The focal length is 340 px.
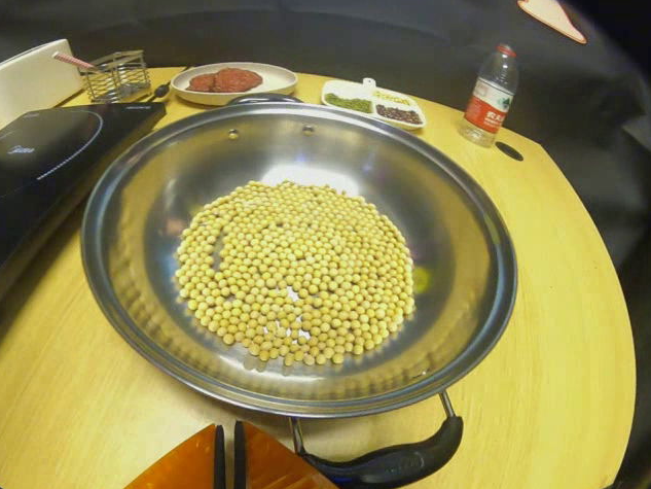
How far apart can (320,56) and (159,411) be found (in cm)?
69.9

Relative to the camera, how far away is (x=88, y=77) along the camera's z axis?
1.248 ft

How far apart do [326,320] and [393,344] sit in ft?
0.153

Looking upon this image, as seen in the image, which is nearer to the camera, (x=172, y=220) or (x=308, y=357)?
(x=308, y=357)

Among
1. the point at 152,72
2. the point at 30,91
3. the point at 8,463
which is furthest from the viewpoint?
the point at 152,72

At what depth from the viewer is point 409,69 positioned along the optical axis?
1.865 ft

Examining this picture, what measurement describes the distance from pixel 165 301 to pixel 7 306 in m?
0.148

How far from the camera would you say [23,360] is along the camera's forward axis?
14.2cm

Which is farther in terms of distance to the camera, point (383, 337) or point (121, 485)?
point (383, 337)

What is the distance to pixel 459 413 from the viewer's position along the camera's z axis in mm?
185

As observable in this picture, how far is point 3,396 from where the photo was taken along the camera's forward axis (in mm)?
118

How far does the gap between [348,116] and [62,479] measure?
0.382 meters

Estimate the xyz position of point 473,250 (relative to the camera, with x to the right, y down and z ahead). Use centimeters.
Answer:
(11.1, 0.1, 22.8)

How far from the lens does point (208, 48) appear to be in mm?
569

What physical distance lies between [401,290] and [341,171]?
13.5 cm

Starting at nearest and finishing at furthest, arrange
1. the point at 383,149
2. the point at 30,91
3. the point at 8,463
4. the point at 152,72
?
1. the point at 8,463
2. the point at 383,149
3. the point at 30,91
4. the point at 152,72

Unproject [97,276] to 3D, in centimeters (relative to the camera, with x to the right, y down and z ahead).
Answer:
(-11.3, 1.5, 13.6)

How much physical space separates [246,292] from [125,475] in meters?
0.151

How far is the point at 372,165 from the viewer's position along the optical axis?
292 mm

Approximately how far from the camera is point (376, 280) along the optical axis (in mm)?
232

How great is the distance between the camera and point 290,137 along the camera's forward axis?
290 mm

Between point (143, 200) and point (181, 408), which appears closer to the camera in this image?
point (181, 408)

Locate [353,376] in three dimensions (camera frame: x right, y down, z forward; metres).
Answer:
(0.020, 0.083, 0.177)
